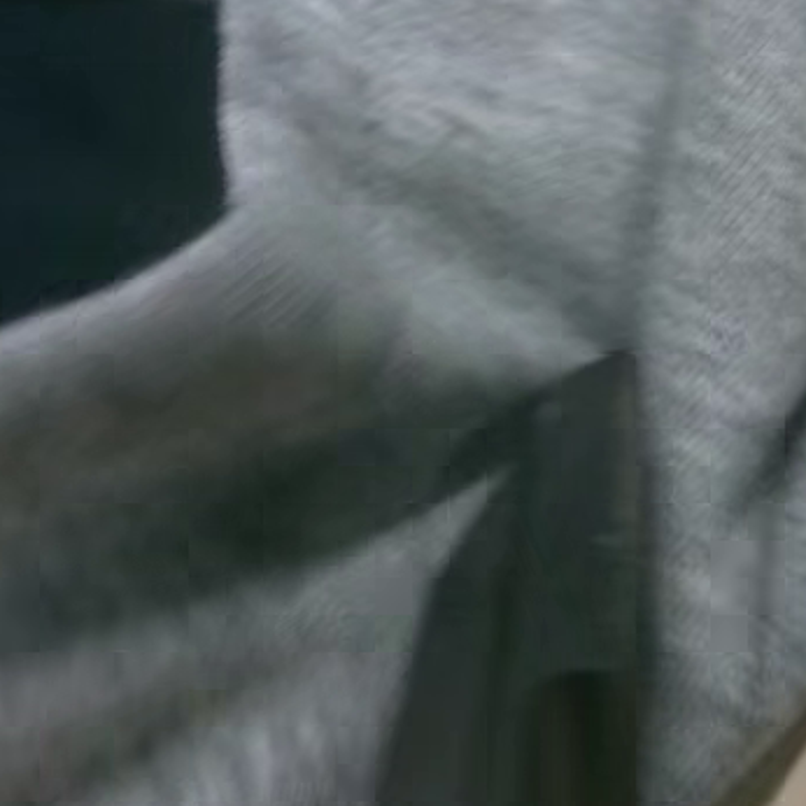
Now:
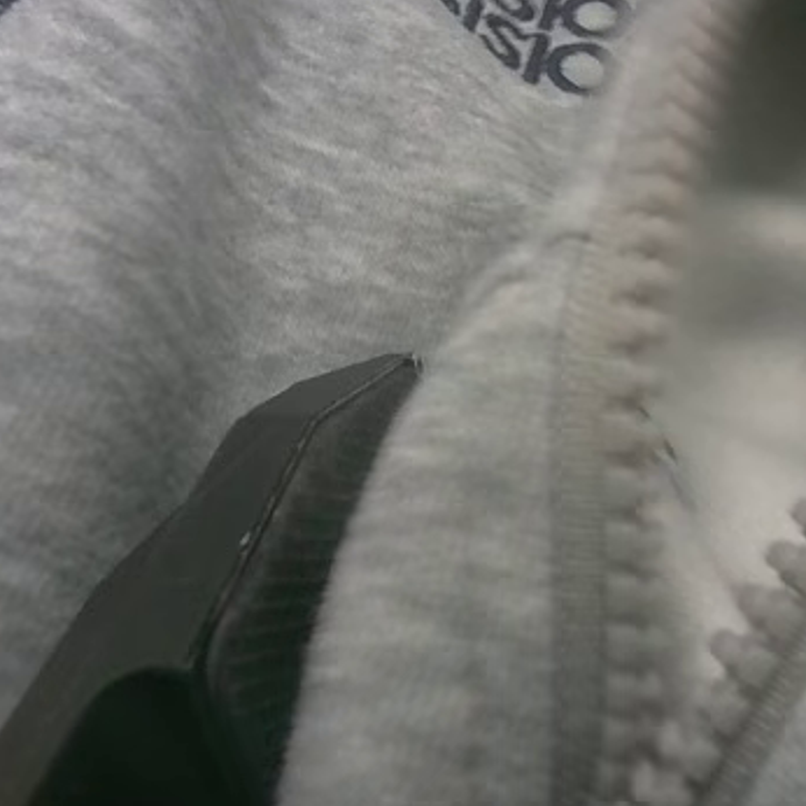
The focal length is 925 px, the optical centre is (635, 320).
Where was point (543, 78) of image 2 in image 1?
out of view
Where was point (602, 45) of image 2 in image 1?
out of view
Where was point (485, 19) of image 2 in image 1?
out of view
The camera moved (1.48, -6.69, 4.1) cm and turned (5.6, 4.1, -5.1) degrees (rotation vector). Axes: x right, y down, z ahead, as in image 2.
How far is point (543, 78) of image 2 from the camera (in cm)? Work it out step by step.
In image 1: out of view, so can't triangulate
Depth ≈ 11.5 cm
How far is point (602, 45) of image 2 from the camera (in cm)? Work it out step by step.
In image 1: out of view, so can't triangulate
Depth ≈ 11.7 cm
